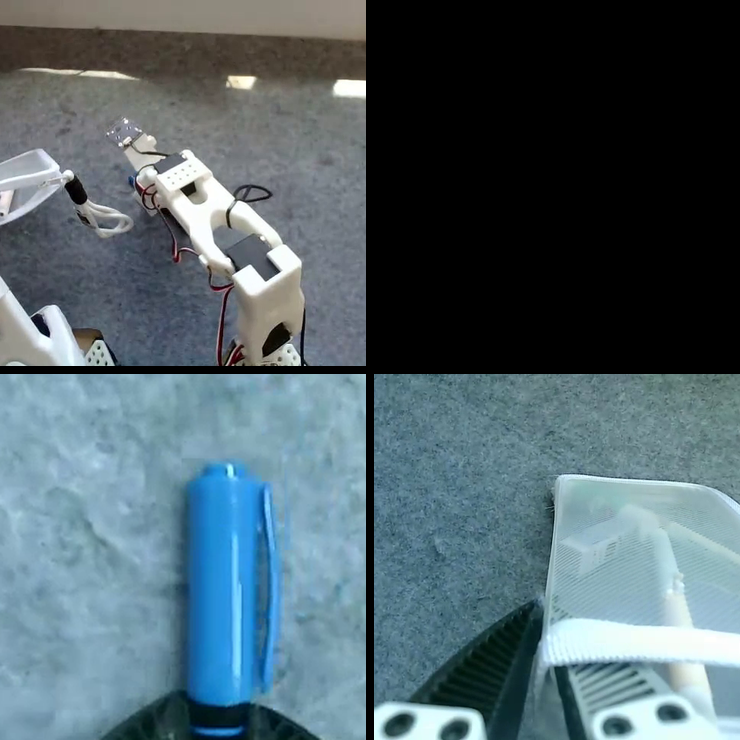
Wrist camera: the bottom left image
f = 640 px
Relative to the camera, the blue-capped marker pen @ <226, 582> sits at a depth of 11.0 centimeters.
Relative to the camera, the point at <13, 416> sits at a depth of 11.6 centimeters.
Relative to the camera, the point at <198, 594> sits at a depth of 11.2 centimeters.
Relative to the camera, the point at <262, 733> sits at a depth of 10.6 centimeters.
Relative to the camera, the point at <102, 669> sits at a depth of 12.0 centimeters.
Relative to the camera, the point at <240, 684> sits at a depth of 11.0 centimeters.
